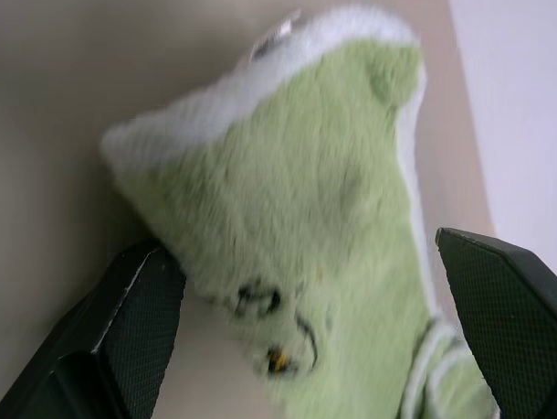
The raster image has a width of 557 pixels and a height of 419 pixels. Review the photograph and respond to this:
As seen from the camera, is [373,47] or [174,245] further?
[373,47]

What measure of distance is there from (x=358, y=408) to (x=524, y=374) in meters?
0.093

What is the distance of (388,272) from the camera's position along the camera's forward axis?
14.7 centimetres

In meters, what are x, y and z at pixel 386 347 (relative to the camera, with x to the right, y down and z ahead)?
(0.049, 0.062, 0.160)

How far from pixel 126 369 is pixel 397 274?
0.120 metres

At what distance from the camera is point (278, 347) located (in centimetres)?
9.3

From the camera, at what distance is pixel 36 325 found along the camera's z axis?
0.071 metres

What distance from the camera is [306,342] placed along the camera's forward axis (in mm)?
100

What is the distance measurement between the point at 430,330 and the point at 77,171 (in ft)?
0.567

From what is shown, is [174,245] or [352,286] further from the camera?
[352,286]

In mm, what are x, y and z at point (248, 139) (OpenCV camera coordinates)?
(-6, -15, 77)

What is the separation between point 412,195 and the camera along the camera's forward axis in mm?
155

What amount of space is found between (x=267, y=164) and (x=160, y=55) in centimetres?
3.3

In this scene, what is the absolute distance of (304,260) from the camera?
0.302 ft

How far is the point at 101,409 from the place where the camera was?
0.060 meters

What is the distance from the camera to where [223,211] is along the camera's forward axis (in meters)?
0.074

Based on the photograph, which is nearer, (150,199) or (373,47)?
(150,199)

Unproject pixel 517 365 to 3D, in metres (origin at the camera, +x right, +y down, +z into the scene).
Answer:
(0.046, 0.030, 0.067)

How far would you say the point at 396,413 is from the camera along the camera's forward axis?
0.170 metres

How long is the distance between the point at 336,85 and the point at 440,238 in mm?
51
